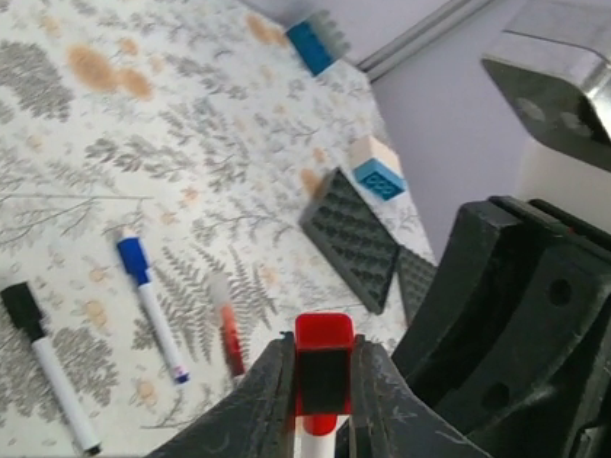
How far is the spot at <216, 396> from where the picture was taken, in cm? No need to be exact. The spot at <216, 396> sits 44 cm from the camera.
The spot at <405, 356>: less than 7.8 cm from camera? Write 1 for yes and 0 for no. 0
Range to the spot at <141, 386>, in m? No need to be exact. The estimated depth of the spot at <141, 386> from the camera is 0.39 m.
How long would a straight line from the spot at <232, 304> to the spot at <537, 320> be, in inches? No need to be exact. The real-world distance between the spot at <232, 304> and the spot at <537, 320> is approximately 14 in.
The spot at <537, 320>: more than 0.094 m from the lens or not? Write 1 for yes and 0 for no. 1
